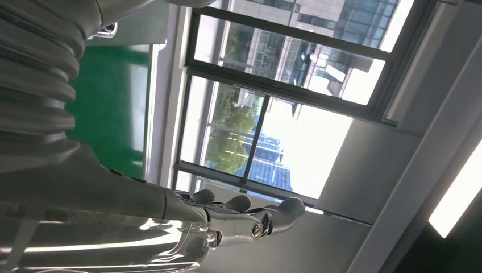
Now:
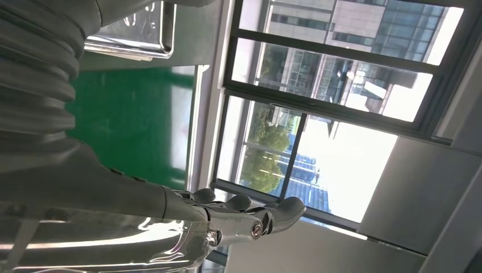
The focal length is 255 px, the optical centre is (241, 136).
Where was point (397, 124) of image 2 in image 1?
[353, 107]
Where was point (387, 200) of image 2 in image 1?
[342, 177]
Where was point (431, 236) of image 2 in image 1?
[378, 208]
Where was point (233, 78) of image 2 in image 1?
[196, 57]
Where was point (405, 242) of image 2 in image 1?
[356, 215]
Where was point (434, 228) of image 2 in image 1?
[381, 202]
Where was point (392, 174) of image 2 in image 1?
[347, 153]
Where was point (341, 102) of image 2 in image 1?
[304, 84]
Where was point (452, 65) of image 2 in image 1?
[401, 52]
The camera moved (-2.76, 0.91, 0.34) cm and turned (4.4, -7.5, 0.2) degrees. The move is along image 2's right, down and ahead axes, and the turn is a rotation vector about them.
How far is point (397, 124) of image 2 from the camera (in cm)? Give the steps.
In image 1: (353, 107)
Lens distortion: small
With the camera's turn undone = (353, 107) rotated by (-4.4, 7.5, -0.2) degrees = (395, 125)
Shift in x = 395 - 397 = -2 px, too small to triangulate
Depth ≈ 260.3 cm
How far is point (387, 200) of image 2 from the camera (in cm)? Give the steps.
In image 1: (342, 177)
Lens distortion: small
With the camera's turn undone = (342, 177) rotated by (-4.4, 7.5, -0.2) degrees = (385, 200)
Shift in x = 385 - 387 = -2 px, too small to triangulate
Depth ≈ 281.5 cm
